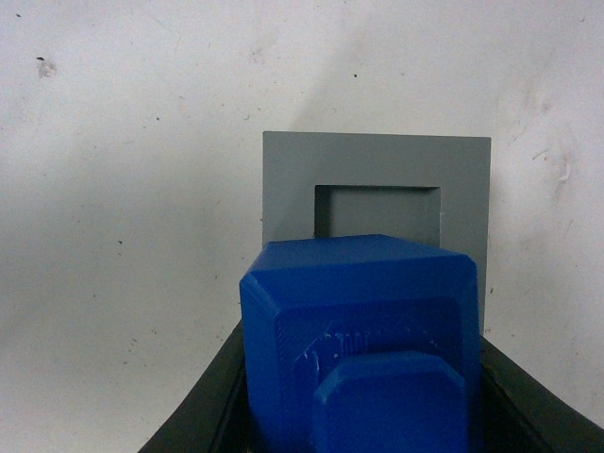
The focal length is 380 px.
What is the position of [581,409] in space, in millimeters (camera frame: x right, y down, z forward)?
(181, 115, 241)

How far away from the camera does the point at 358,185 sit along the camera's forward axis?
0.483 feet

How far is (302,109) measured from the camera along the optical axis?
0.730ft

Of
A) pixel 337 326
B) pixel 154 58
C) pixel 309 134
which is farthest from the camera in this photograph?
pixel 154 58

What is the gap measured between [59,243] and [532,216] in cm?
28.5

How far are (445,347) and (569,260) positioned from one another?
0.223 m

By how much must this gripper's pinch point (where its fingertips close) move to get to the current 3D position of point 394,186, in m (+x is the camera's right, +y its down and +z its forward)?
(0.029, -0.040, 0.050)

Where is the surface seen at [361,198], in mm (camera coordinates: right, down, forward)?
(25, -13, 157)

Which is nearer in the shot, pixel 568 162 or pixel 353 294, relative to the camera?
pixel 353 294

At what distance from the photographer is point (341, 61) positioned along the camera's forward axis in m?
0.223

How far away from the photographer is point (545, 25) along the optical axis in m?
0.230

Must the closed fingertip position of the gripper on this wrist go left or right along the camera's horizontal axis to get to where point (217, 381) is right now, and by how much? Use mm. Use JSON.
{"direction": "left", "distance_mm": 24}

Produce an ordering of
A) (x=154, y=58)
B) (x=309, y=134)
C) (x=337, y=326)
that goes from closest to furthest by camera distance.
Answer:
(x=337, y=326) < (x=309, y=134) < (x=154, y=58)

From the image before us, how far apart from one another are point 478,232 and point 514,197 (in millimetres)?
104

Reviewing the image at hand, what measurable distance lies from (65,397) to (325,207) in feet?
0.633

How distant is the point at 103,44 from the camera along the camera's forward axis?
8.36 inches

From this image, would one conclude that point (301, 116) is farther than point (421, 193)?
Yes

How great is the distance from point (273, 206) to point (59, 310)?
15.6 cm

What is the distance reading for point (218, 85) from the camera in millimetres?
218

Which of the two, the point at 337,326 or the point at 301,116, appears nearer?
the point at 337,326

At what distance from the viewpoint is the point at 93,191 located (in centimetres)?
21.4

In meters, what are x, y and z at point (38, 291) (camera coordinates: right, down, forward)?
(-0.152, 0.035, 0.214)

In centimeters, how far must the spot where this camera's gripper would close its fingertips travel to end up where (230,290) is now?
13.1

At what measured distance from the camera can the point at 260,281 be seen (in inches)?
2.71

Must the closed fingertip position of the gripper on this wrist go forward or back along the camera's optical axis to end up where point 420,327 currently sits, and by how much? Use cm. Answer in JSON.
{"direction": "back", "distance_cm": 3.5}

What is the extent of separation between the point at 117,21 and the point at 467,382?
0.247 meters

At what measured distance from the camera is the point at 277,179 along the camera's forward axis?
146 millimetres
